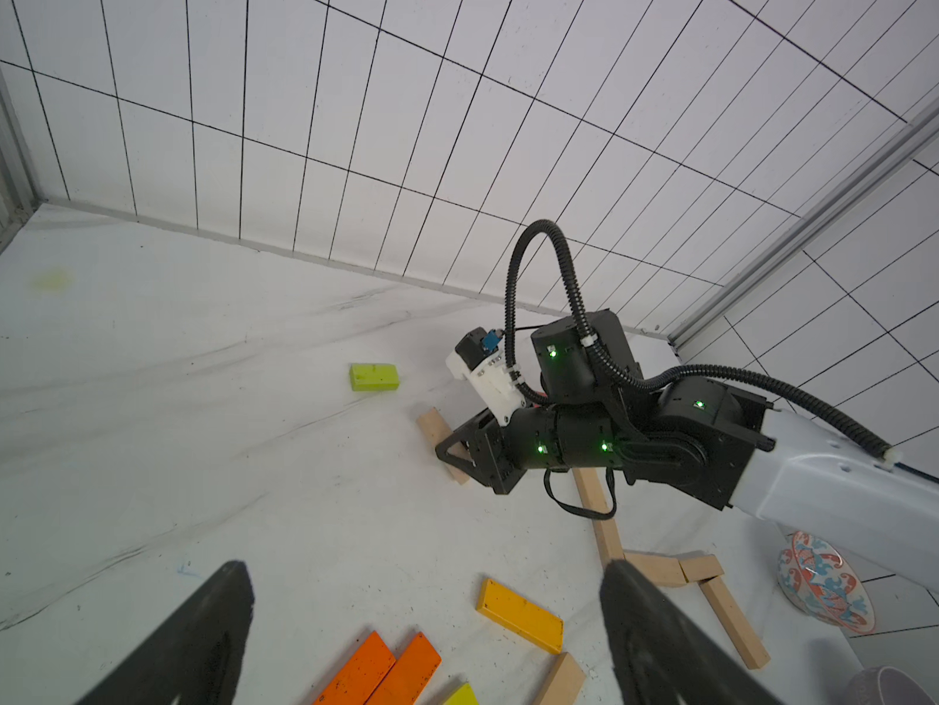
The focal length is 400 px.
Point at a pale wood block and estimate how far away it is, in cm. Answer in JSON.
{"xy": [431, 419], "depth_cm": 51.1}
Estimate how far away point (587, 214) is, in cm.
64.4
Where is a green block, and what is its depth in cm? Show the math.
Pixel: (372, 378)
Edges: (350, 377), (398, 377)
Span in the image = 398 - 350 = 48 px
Real span ≈ 6.2 cm
Depth = focal length * real span / span in the image = 400 * 6.2 / 48 = 51.7 cm
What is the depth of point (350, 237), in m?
0.62
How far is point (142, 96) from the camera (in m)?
0.46
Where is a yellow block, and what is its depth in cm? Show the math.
Pixel: (502, 606)
Edges: (480, 593), (562, 639)
Span in the image = sqrt((562 - 480)^2 + (639 - 593)^2) = 94 px
Real span ≈ 9.4 cm
Depth = focal length * real span / span in the image = 400 * 9.4 / 94 = 40.0 cm
